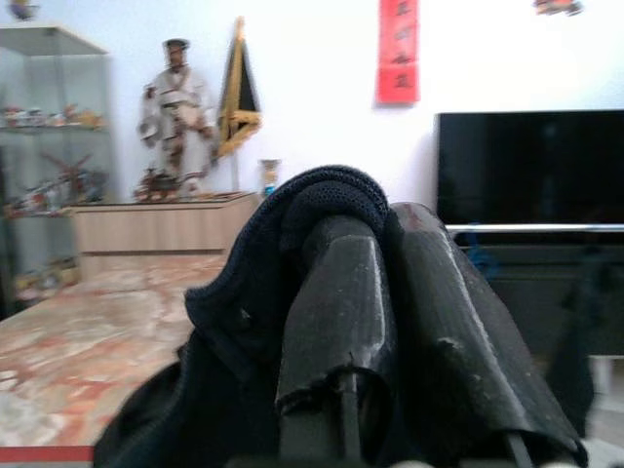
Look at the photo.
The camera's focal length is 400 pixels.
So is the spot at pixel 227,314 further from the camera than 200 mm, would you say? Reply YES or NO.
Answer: NO
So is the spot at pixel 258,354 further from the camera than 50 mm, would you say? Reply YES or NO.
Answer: YES
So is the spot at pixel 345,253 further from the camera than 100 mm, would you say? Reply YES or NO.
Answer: NO
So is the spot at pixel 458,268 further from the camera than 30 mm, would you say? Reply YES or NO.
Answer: YES
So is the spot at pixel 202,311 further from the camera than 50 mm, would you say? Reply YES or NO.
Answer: YES
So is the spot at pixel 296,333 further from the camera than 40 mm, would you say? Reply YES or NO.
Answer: YES
